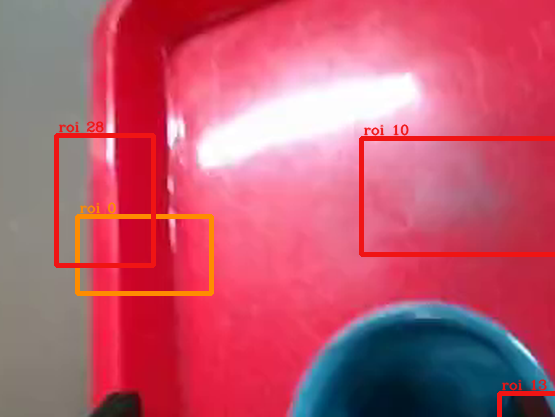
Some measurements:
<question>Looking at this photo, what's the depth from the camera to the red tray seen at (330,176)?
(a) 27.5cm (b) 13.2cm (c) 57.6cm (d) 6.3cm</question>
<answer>a</answer>
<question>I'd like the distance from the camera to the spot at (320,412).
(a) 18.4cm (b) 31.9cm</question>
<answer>a</answer>
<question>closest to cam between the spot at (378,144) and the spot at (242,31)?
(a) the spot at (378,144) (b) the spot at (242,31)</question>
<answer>a</answer>
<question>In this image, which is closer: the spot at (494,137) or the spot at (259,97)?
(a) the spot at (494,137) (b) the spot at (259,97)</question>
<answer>a</answer>
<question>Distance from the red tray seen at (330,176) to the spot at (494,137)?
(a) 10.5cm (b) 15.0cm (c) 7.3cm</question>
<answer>c</answer>
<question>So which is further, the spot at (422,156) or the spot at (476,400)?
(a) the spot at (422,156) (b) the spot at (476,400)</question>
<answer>a</answer>
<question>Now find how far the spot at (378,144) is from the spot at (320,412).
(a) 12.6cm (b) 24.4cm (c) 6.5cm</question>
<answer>a</answer>
